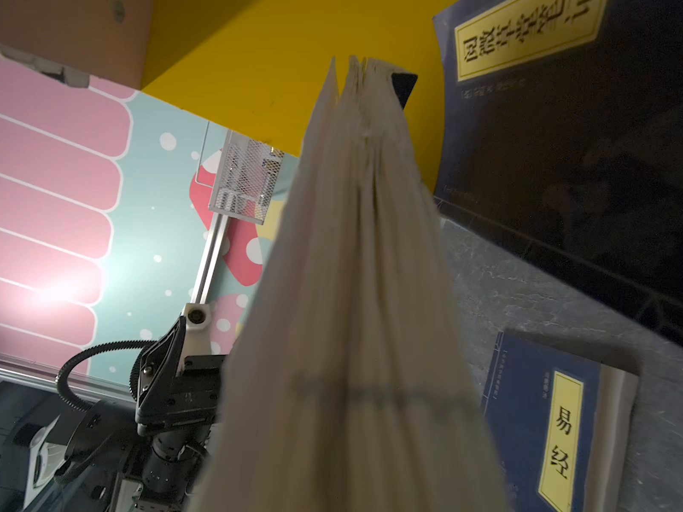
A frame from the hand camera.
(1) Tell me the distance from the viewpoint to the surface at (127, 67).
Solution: 17.9 centimetres
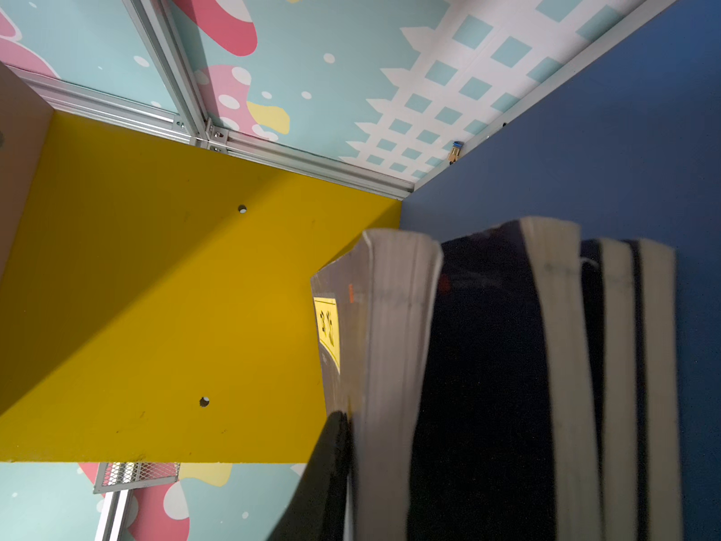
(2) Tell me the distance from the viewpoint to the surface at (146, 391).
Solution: 20.0 centimetres
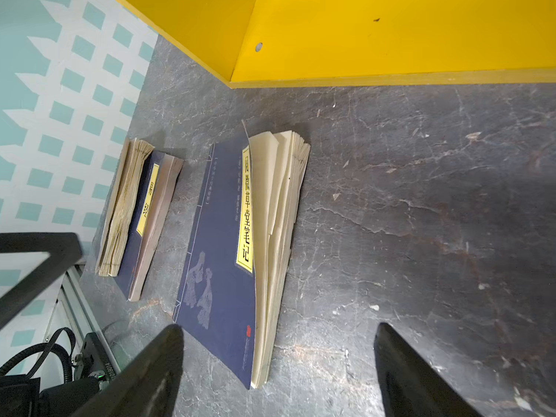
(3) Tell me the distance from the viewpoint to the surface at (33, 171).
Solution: 45.2 centimetres
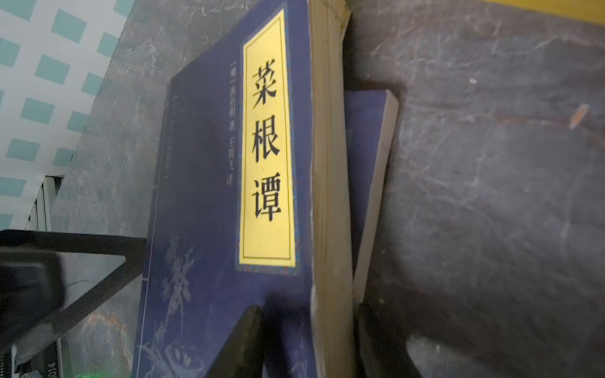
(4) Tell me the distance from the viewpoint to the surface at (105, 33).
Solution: 38.9 centimetres
